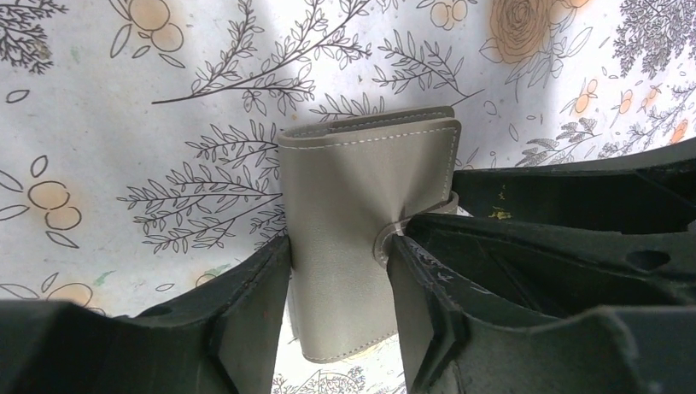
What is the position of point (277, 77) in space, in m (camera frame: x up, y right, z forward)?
(0.041, -0.024, 0.126)

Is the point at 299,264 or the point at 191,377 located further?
the point at 299,264

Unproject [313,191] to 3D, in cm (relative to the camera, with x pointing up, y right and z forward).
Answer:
(0.2, -1.2, 13.3)

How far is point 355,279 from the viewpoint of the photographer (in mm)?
153

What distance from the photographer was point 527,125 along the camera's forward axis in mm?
197

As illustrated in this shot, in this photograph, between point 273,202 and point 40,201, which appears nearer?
point 40,201

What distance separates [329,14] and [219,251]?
95 mm

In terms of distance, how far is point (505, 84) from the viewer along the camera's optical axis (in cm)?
17.8

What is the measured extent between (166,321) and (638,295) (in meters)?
0.112

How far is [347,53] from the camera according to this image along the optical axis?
0.443 feet

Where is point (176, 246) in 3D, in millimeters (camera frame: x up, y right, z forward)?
(-18, -62, 131)

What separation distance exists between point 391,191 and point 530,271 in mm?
56

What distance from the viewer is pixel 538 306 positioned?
12.0 cm

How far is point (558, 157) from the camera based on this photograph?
0.725 feet

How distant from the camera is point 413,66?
0.494 ft

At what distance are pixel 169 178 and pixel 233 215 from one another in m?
0.026

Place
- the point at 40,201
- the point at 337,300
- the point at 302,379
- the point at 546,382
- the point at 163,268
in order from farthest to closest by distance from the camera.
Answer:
the point at 302,379
the point at 337,300
the point at 163,268
the point at 40,201
the point at 546,382

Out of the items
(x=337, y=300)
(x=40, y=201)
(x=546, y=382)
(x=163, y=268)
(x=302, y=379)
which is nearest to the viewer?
(x=546, y=382)

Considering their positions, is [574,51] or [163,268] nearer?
[163,268]

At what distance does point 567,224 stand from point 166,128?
0.518 ft

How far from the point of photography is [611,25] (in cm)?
19.9

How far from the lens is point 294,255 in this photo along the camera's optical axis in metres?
0.145

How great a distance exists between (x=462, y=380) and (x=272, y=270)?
61 millimetres
